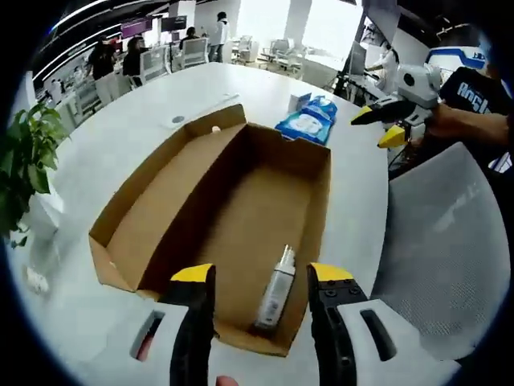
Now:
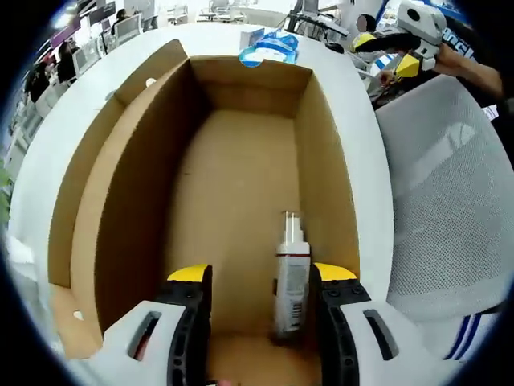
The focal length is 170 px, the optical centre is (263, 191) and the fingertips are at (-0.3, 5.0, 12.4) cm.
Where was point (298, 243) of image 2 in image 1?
[289, 266]
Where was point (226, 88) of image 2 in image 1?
[270, 149]
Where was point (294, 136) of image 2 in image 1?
[310, 196]
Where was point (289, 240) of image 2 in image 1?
[283, 262]
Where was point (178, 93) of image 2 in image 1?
[236, 148]
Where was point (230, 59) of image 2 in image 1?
[274, 132]
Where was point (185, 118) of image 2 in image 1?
[237, 166]
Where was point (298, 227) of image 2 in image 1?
[292, 256]
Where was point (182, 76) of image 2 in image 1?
[241, 137]
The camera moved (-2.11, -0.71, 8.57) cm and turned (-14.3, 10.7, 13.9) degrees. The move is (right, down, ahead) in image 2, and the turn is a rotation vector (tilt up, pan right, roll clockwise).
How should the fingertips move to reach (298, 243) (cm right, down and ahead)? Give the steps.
Match in image 1: (289, 266)
Lens distortion: too large to triangulate
Depth by eye ~ 14.0 cm
Right of the camera ~ 3.0 cm
Down from the camera ~ 4.5 cm
From the fingertips = (right, down, depth) - fingertips = (3.0, 4.5, 14.0) - (-0.3, 5.0, 12.4) = (3.3, -0.5, 1.6) cm
Would the fingertips close on that exact spot? no
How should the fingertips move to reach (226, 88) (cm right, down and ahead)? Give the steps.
Match in image 1: (270, 149)
Lens distortion: too large to triangulate
Depth by eye ~ 18.5 cm
Right of the camera ~ -4.6 cm
Down from the camera ~ -13.2 cm
From the fingertips = (right, down, depth) - fingertips = (-4.6, -13.2, 18.5) - (-0.3, 5.0, 12.4) = (-4.3, -18.2, 6.1) cm
Would the fingertips close on that exact spot? no
